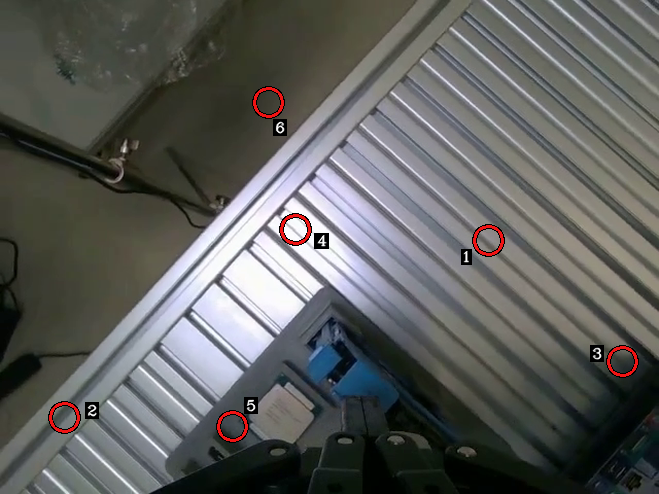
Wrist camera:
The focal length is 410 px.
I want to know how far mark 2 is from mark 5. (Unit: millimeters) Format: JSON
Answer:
{"answer_mm": 150}
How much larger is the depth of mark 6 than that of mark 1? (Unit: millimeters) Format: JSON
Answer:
{"answer_mm": 865}
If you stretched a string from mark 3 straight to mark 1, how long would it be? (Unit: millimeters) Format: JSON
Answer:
{"answer_mm": 154}
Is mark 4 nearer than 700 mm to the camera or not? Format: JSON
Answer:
{"answer": true}
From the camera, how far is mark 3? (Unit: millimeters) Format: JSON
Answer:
{"answer_mm": 345}
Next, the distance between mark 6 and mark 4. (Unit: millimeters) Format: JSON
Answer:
{"answer_mm": 974}
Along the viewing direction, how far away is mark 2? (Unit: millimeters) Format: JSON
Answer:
{"answer_mm": 347}
